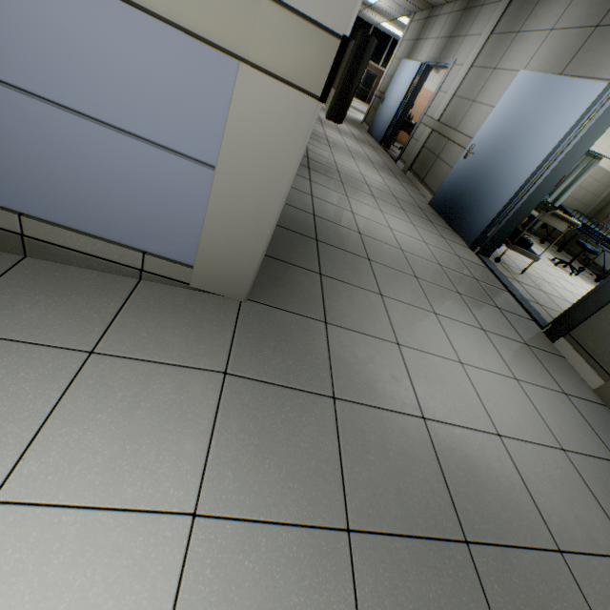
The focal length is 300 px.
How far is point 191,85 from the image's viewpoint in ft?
3.43

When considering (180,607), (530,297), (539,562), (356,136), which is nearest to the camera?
(180,607)

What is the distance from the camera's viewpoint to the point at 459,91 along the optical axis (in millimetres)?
5824

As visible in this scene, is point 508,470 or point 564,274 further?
point 564,274

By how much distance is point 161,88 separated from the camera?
105cm

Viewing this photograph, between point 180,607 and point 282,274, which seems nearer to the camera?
point 180,607

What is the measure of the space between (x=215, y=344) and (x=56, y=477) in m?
0.66

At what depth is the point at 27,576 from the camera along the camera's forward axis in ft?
2.31

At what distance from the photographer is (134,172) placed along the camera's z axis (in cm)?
122

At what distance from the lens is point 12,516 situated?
771 mm

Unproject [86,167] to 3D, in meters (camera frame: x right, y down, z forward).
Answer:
(-0.86, -0.54, 1.21)

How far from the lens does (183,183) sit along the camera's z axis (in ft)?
4.11

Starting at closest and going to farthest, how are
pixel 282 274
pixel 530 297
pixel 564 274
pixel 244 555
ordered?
pixel 244 555 < pixel 282 274 < pixel 530 297 < pixel 564 274

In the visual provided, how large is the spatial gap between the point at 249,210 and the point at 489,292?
3029 millimetres

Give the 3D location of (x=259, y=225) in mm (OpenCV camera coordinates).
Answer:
(-200, -352, 1348)

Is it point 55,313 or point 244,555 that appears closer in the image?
point 244,555

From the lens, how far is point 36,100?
1.06m

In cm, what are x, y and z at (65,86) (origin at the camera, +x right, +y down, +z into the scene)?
(-82, -74, 104)

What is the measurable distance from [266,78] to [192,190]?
0.51m

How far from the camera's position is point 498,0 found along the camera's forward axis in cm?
549

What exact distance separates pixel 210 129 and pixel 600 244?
8.31 metres

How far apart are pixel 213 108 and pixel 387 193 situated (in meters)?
4.24

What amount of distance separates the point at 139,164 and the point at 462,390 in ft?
6.62
